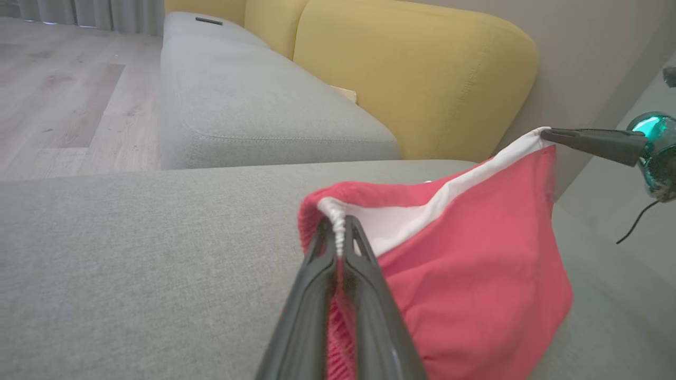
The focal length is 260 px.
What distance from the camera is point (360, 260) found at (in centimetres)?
8.0

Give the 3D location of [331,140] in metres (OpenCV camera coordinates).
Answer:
(-0.015, -0.140, 0.591)

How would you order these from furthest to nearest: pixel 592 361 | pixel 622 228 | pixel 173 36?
pixel 173 36, pixel 622 228, pixel 592 361

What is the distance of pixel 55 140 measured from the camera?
0.877 m

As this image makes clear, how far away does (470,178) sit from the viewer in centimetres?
20.0

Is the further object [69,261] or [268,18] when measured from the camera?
[268,18]

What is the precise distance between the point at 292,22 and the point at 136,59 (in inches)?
53.00

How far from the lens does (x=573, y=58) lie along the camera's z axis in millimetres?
660

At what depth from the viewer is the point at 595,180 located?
2.745 ft

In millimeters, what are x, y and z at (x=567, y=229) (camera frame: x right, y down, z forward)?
(386, 49, 419)

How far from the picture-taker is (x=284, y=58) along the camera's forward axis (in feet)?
3.964

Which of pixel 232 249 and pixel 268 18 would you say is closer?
pixel 232 249

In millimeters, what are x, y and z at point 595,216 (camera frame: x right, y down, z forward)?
(878, 52, 840)

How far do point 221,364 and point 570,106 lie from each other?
0.953 m

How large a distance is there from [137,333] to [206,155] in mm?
382

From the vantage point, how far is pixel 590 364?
210 mm

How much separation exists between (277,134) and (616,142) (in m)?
0.494

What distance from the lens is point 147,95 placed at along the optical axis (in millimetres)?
1379

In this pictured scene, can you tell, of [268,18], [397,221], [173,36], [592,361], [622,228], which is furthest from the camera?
[268,18]

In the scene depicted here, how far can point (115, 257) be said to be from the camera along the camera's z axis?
0.177 m

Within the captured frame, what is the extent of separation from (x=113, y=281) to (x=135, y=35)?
11.718 feet

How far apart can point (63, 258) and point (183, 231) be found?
0.249 ft

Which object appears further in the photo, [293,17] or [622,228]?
[293,17]
